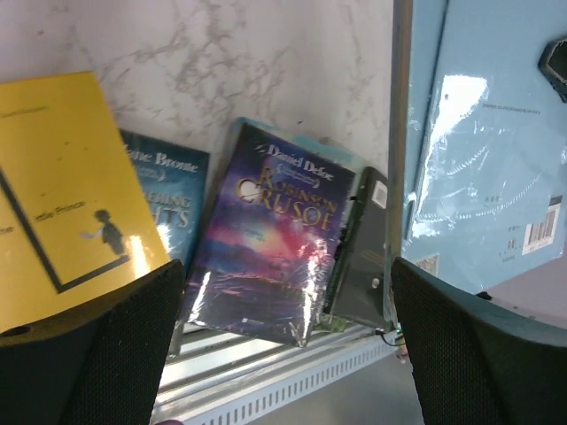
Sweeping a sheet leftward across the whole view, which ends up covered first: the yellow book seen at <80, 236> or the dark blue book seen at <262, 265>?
The dark blue book.

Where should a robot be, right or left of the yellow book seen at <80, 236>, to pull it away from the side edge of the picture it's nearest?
Right.

